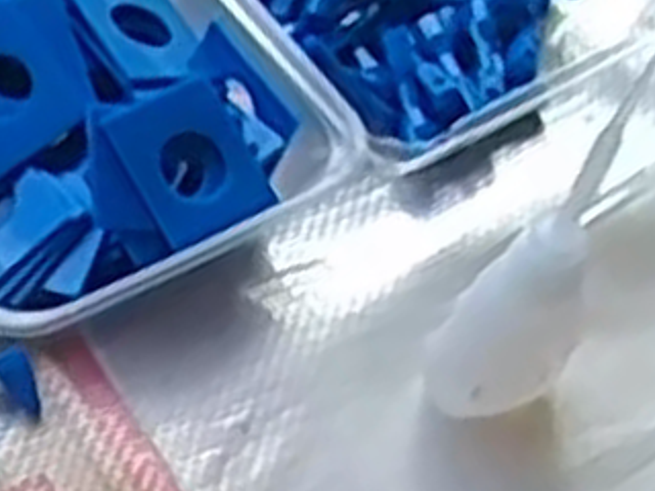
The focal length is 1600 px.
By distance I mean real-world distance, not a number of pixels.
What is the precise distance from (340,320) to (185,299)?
4.1 cm

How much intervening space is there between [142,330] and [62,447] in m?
0.042

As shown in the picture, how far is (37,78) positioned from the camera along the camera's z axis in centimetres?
40.7

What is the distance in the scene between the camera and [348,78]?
0.447 m

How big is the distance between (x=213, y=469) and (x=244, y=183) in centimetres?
7.3

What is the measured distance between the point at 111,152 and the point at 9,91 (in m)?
0.035

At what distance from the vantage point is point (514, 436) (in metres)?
0.402

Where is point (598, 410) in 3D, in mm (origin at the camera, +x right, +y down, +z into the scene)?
(67, 41, 410)

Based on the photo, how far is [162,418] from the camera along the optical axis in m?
0.391

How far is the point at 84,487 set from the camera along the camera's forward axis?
1.220 ft

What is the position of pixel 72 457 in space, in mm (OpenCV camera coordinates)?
(-61, 51, 377)

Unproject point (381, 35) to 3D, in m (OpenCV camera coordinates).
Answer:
(0.014, -0.058, 0.457)

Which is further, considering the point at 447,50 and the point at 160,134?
the point at 447,50

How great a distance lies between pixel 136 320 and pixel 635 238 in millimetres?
134

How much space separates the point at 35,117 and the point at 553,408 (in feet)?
0.489

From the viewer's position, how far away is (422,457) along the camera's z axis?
15.43 inches

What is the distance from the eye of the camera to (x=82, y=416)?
386mm

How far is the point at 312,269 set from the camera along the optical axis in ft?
1.388

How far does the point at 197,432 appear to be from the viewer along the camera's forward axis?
0.389 m
